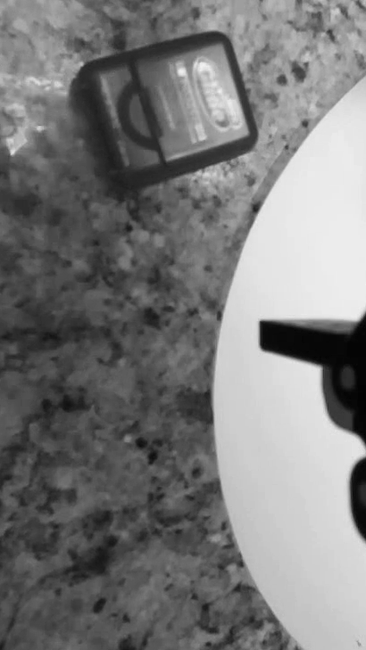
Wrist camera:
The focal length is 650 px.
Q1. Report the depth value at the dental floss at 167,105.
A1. 192 mm

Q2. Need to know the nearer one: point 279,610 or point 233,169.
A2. point 233,169

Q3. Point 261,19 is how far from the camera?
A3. 215 mm

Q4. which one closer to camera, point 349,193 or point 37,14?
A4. point 37,14

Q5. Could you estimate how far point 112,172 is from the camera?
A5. 193 mm

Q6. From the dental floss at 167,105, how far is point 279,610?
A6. 187 mm

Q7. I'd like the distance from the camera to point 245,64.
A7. 215 mm

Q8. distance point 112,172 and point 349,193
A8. 221 mm

